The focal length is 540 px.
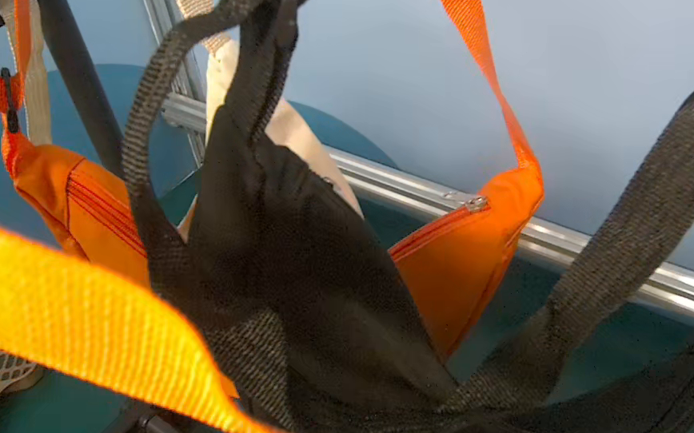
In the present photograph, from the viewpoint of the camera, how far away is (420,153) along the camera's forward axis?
68.4 centimetres

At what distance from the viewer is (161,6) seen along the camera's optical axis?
2.649 ft

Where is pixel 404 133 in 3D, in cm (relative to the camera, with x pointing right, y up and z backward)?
(7.7, 9.7, -68.1)

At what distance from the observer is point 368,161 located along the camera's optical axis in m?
0.741

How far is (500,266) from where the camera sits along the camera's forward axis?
12.45 inches

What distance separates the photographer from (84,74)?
1.250 feet

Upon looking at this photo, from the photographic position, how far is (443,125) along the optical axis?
2.104 ft

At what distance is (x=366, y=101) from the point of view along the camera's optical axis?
27.29 inches

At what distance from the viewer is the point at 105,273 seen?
0.073 meters

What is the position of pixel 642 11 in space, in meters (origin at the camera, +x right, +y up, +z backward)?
(0.257, 0.164, -0.455)

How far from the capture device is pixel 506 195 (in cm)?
29.3
